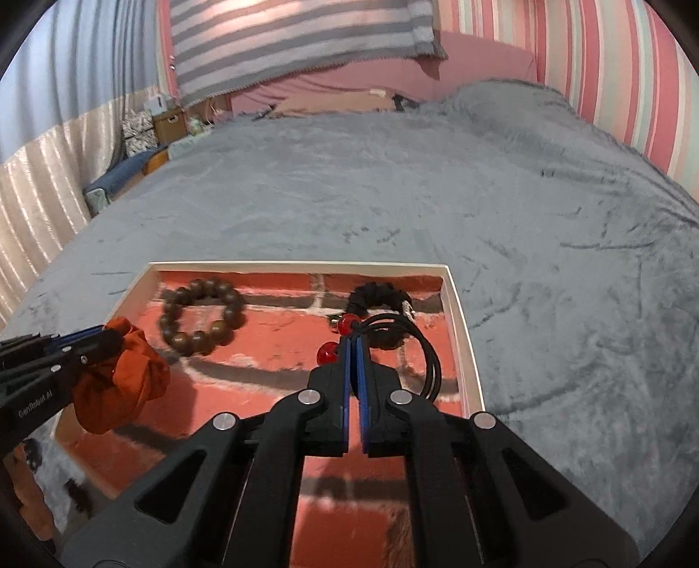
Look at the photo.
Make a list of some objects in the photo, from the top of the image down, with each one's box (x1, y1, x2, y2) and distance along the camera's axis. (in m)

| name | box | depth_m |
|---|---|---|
| pink pillow | [231, 31, 537, 114] | 1.249 |
| brown box | [153, 108, 188, 145] | 1.483 |
| red brick-pattern tray | [66, 271, 461, 568] | 0.251 |
| brown bead bracelet | [159, 277, 244, 357] | 0.212 |
| black scrunchie | [345, 282, 412, 350] | 0.232 |

